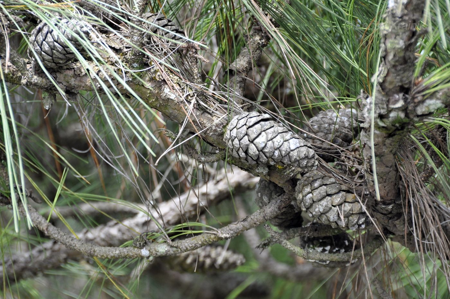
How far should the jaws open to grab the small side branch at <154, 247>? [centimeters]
1.4 centimeters
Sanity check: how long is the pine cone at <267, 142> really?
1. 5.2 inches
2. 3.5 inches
2.
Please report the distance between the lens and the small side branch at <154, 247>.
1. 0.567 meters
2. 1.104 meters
1.
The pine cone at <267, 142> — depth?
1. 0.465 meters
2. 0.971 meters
1.
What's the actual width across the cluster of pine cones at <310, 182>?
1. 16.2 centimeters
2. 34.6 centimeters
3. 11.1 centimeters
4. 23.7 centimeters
1.
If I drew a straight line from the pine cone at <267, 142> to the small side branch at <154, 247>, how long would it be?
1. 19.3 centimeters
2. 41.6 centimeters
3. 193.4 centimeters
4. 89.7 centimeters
1.
